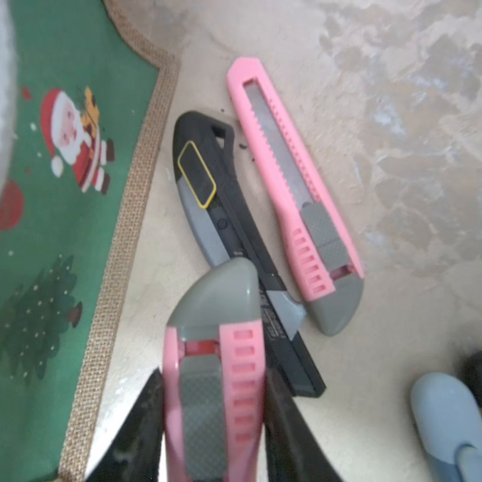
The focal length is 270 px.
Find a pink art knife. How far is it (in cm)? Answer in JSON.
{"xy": [217, 309], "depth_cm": 9.1}
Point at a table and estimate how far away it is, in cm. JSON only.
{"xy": [456, 167], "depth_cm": 15.9}
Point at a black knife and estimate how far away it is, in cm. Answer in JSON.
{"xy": [223, 217], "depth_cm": 14.7}
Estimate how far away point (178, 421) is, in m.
0.09
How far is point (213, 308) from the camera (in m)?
0.09
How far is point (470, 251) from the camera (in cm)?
15.1
